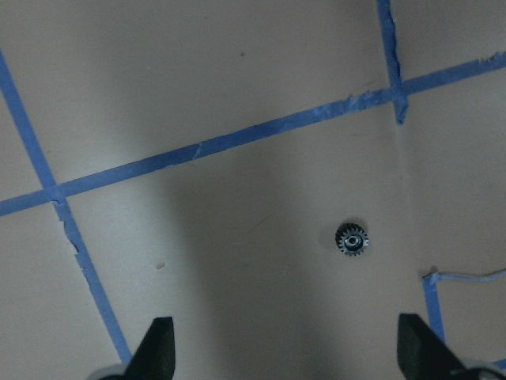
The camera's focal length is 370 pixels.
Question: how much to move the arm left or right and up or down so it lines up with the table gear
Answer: It needs 2.2 inches right and 0.5 inches up.

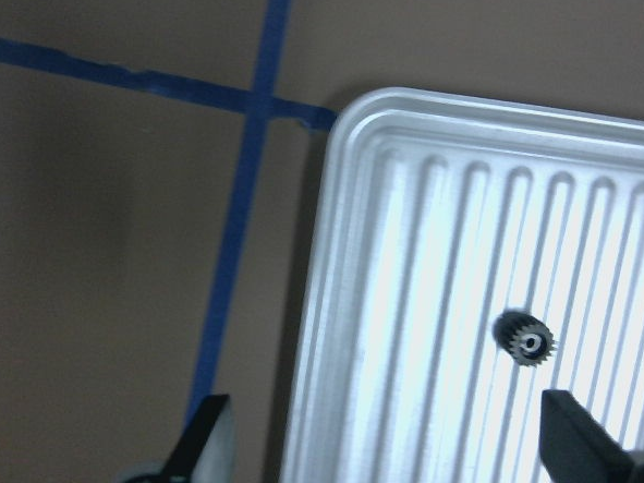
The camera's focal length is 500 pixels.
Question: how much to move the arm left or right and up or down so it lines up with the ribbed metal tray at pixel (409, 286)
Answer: It needs 0.6 inches right and 1.0 inches up.

